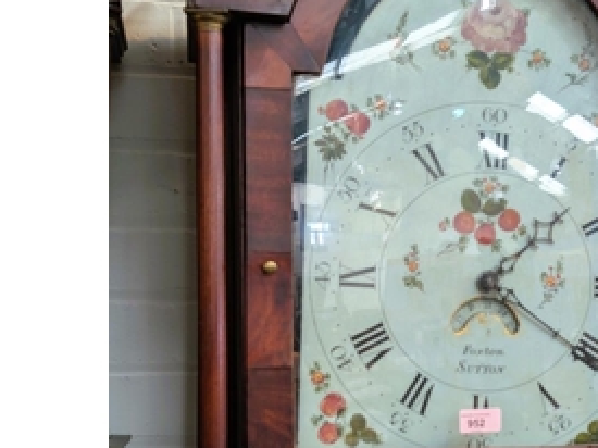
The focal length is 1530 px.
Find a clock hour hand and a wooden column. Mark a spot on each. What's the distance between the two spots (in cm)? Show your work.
Clock hour hand: pixel (512, 259), depth ≈ 136.6 cm
Wooden column: pixel (214, 266), depth ≈ 129.8 cm
Offset across the image ≈ 25.5 cm
Depth offset = 136.6 − 129.8 = 6.8 cm
Total distance = √(offset across the image² + depth offset²) = √(25.5² + 6.8²) = 26.4 cm
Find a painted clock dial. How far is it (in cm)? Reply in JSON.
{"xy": [468, 214], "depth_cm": 135.9}
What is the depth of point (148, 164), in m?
1.632
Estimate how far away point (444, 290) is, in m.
1.351
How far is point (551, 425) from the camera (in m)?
1.365
